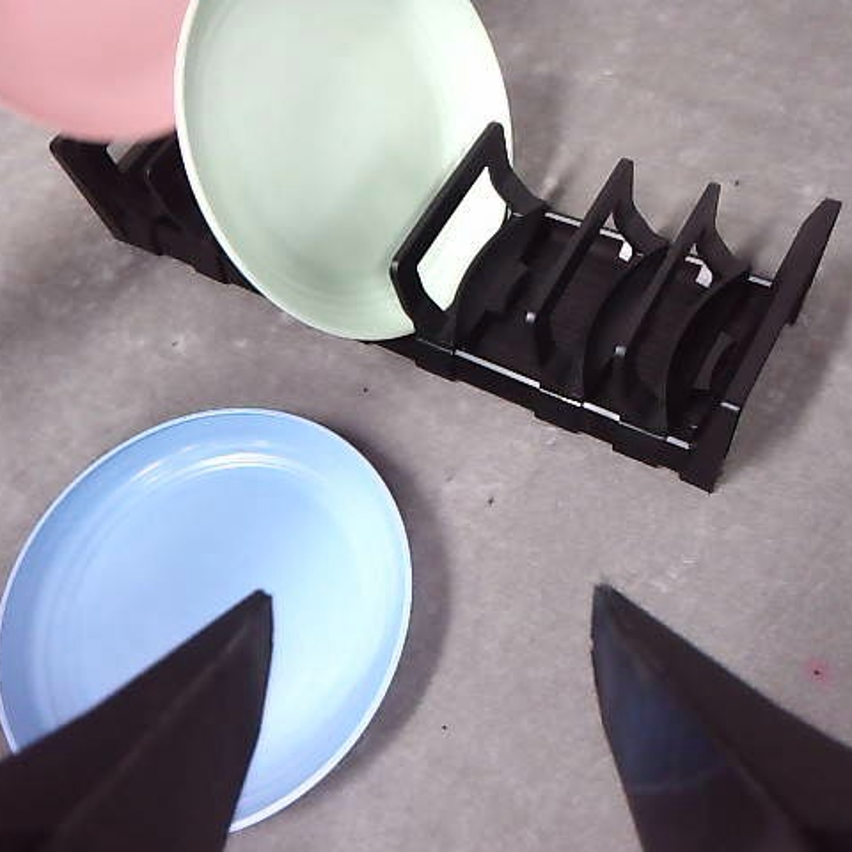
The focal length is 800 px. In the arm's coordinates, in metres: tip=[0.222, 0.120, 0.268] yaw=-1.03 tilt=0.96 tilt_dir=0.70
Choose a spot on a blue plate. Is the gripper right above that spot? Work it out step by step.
Blue plate: at (203, 595)
Where the gripper would land: (550, 820)
Offset right in the picture ≈ -0.159 m
Offset up in the picture ≈ 0.098 m
Picture right, in the arm's axes = (cos(yaw), sin(yaw)) = (cos(-1.03), sin(-1.03)) = (0.515, -0.857)
Picture up, in the arm's axes = (-sin(yaw), cos(yaw)) = (0.857, 0.515)
Move = offset right × picture right + offset up × picture up = -0.159 × (0.515, -0.857) + 0.098 × (0.857, 0.515) = (0.002, 0.187) m
Goal = tip + move = (0.222, 0.120) + (0.002, 0.187) = (0.224, 0.307) m
Distance to move = √(0.002² + 0.187²) = 0.187 m
Lined up (within 0.02 m)? 0.187 ≥ 0.02, so no
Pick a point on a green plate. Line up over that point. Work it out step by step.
Green plate: at (334, 149)
Where the gripper would land: (550, 820)
Offset right in the picture ≈ -0.080 m
Offset up in the picture ≈ 0.293 m
Picture right, in the arm's axes = (cos(yaw), sin(yaw)) = (cos(-1.03), sin(-1.03)) = (0.515, -0.857)
Picture up, in the arm's axes = (-sin(yaw), cos(yaw)) = (0.857, 0.515)
Move = offset right × picture right + offset up × picture up = -0.080 × (0.515, -0.857) + 0.293 × (0.857, 0.515) = (0.210, 0.219) m
Goal = tip + move = (0.222, 0.120) + (0.210, 0.219) = (0.432, 0.339) m
Distance to move = √(0.210² + 0.219²) = 0.303 m
Lined up before moving (within 0.02 m)? 0.303 ≥ 0.02, so no
